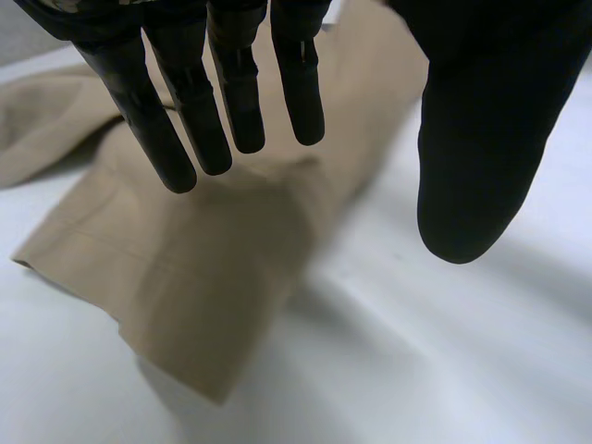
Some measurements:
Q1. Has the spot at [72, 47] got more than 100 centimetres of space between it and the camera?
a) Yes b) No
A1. b

